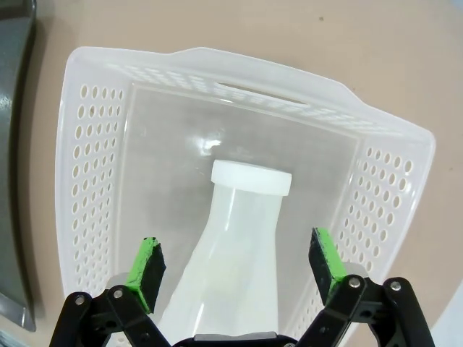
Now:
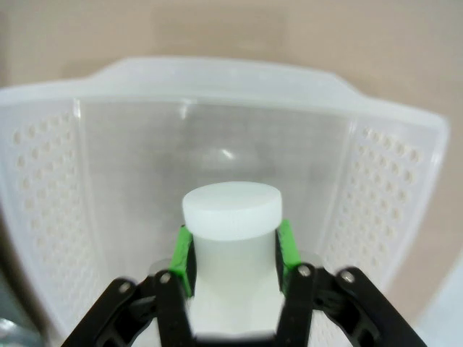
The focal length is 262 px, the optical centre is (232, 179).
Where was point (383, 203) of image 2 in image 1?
[381, 211]
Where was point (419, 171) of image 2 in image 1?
[413, 179]
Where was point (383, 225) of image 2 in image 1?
[379, 230]
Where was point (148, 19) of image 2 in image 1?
[205, 33]
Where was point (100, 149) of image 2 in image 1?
[143, 131]
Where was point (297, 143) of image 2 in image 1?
[311, 155]
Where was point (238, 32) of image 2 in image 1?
[274, 56]
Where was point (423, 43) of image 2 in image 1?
[428, 83]
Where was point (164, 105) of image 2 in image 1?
[206, 104]
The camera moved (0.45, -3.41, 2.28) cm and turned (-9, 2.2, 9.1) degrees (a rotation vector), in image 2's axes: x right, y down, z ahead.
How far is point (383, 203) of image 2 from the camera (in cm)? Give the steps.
Match in image 1: (381, 211)
Lens distortion: too large to triangulate
Depth ≈ 14.1 cm
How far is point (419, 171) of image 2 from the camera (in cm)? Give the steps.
Match in image 1: (413, 179)
Lens distortion: too large to triangulate
Depth ≈ 11.3 cm
